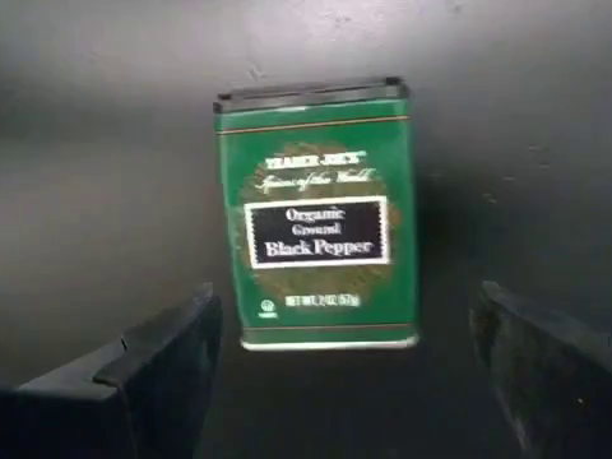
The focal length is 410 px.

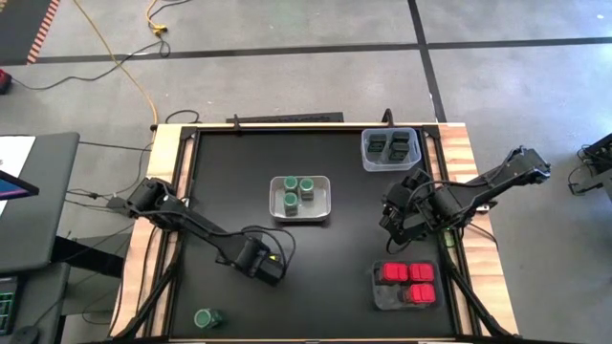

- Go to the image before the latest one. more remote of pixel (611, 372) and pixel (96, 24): pixel (96, 24)
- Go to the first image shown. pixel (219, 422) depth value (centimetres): 21
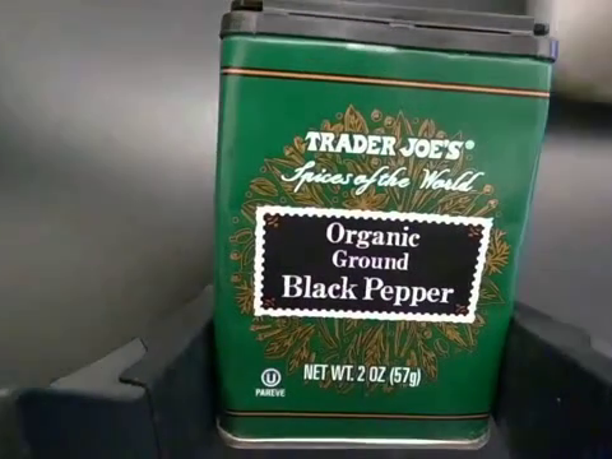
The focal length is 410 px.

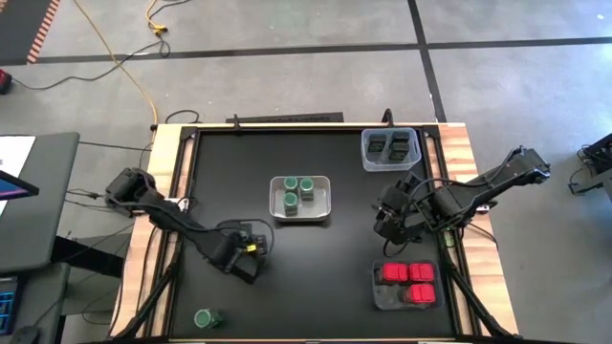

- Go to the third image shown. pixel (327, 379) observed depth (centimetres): 8
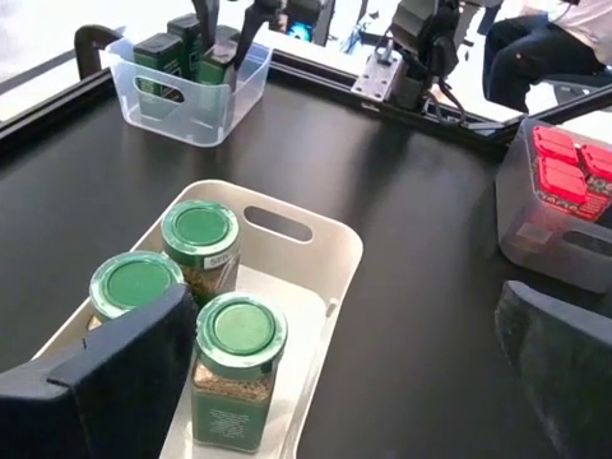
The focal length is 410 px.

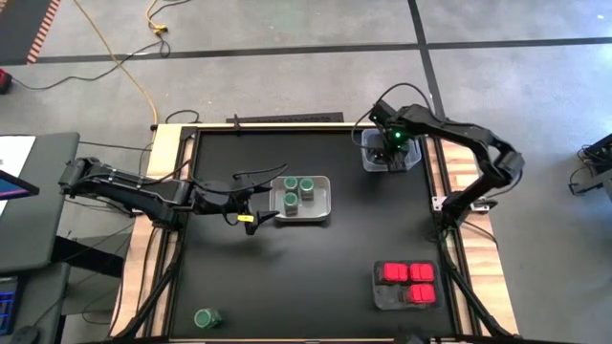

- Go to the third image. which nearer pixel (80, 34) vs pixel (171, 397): pixel (171, 397)
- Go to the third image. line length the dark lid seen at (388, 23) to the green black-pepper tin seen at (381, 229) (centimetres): 3
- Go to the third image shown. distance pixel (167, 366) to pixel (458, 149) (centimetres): 6
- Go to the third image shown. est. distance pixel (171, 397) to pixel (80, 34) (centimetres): 15
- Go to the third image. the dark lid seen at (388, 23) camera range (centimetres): 7
